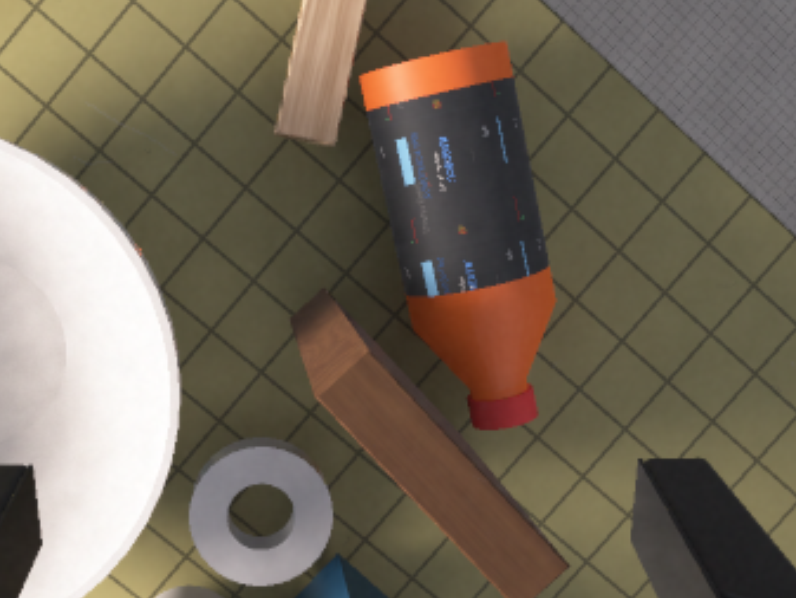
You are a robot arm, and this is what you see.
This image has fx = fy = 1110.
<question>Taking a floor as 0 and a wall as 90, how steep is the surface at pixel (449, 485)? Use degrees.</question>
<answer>0</answer>
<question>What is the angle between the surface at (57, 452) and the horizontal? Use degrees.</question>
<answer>39</answer>
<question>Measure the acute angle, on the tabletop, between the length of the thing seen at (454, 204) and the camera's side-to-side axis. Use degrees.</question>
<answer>78</answer>
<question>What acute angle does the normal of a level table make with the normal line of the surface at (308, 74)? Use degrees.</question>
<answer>0</answer>
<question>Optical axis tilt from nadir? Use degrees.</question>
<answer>10</answer>
